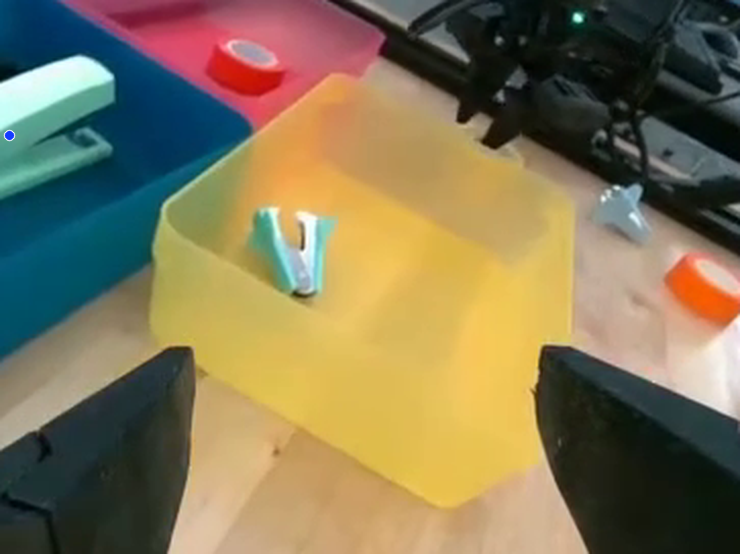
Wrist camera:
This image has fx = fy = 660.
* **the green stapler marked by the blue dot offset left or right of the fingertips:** 6 inches to the left
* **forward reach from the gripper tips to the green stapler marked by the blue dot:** 9 inches
